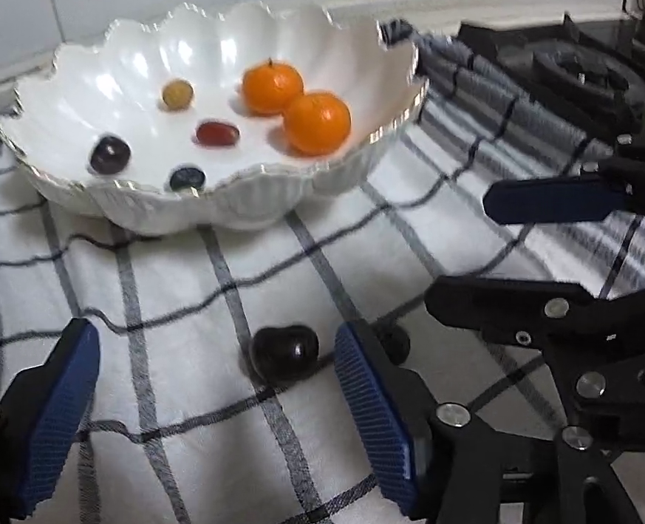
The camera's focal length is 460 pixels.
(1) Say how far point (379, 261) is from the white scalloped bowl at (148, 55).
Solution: 275 mm
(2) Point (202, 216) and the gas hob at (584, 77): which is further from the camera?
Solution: the gas hob at (584, 77)
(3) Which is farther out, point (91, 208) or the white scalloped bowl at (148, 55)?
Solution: the white scalloped bowl at (148, 55)
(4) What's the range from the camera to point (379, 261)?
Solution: 247 mm
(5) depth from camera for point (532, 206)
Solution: 169 mm
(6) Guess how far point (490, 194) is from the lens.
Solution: 177 mm
